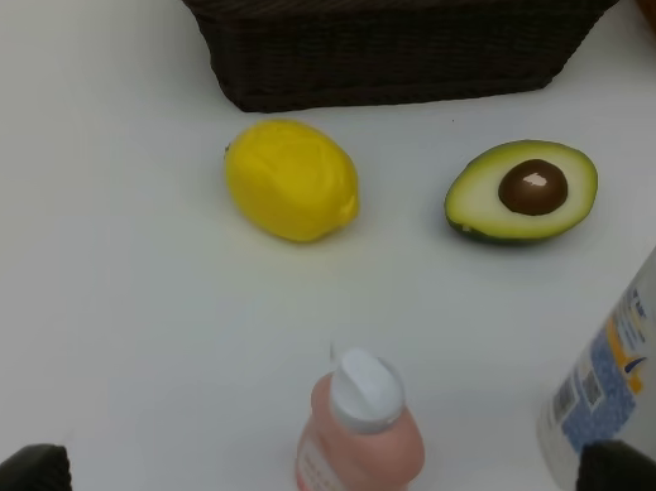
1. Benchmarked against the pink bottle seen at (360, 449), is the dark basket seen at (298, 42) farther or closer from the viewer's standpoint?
Farther.
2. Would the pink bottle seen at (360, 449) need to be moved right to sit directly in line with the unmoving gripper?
No.
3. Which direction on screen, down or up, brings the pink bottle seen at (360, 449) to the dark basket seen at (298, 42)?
Up.
